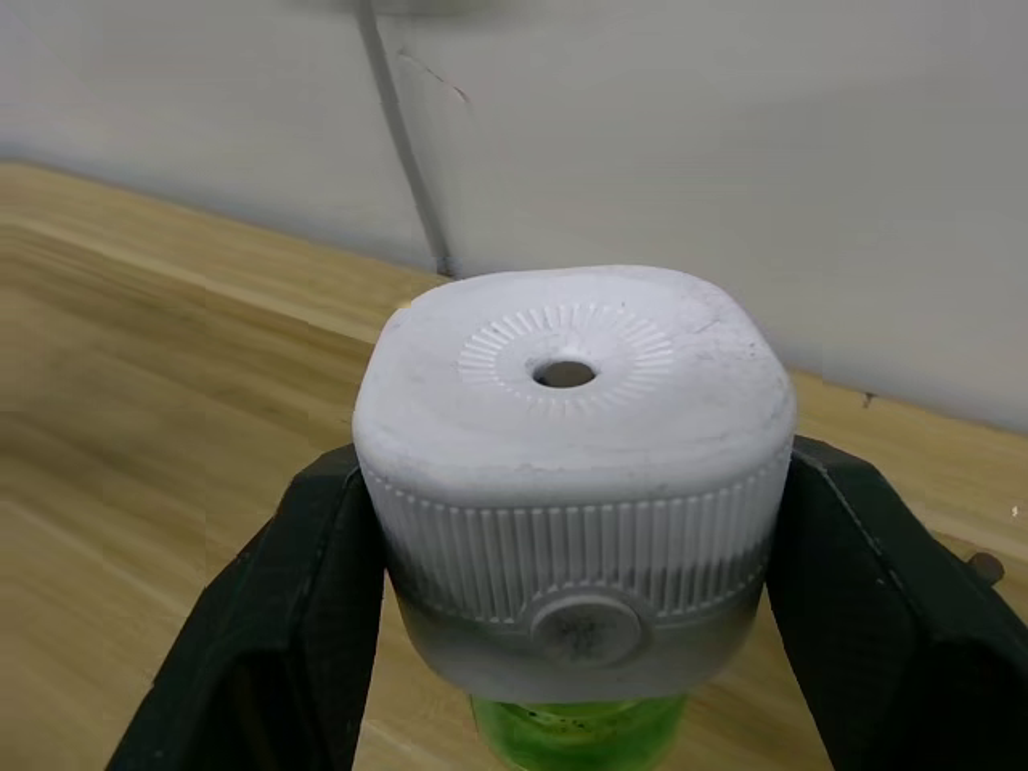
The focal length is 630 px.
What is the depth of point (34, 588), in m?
0.232
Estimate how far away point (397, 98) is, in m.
0.260
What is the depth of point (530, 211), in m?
0.275
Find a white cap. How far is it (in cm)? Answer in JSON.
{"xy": [572, 434], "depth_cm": 6.9}
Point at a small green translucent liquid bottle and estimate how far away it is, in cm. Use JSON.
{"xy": [598, 734], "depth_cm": 8.9}
